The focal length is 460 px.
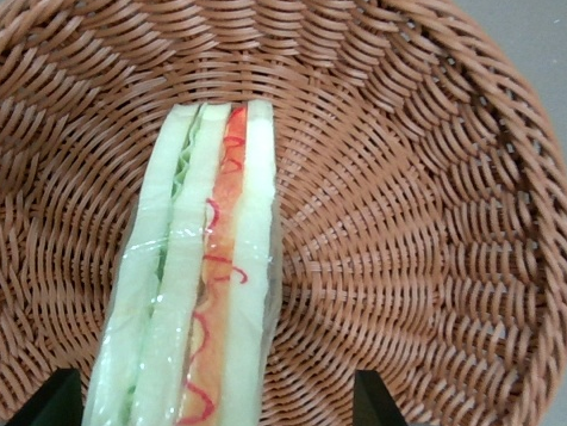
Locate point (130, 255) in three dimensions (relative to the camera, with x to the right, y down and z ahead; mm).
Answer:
(-53, 15, 156)

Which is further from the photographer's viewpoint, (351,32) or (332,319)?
(332,319)

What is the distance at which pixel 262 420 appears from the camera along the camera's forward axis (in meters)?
0.242

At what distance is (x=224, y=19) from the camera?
20.1 centimetres

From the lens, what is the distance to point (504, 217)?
0.680ft

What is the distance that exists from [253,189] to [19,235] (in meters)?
0.133

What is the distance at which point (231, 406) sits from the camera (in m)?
0.130

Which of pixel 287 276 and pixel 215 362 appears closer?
pixel 215 362

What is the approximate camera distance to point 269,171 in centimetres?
18.1

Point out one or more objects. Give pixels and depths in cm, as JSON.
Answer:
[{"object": "sandwich", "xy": [193, 307], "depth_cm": 14.3}]

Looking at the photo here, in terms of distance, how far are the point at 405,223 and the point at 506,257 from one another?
0.047 meters

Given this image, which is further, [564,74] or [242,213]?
[564,74]

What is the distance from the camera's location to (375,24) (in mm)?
191

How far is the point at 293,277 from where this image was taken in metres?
0.230

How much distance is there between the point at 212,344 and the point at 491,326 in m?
0.147

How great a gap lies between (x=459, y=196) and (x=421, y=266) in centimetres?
3.9

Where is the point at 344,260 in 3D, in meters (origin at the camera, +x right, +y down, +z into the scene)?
(0.030, 0.023, 0.228)

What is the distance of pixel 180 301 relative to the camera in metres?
0.144
